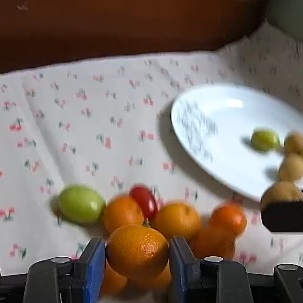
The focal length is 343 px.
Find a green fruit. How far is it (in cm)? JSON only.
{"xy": [80, 203], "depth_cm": 24.3}
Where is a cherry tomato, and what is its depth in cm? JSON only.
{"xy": [145, 200], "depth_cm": 26.3}
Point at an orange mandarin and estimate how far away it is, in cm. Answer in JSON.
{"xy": [137, 251], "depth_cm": 14.1}
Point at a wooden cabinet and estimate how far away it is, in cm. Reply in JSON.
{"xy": [111, 2], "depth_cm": 42.8}
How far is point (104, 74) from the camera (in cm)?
41.5
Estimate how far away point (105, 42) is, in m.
0.469
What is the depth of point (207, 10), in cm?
48.1
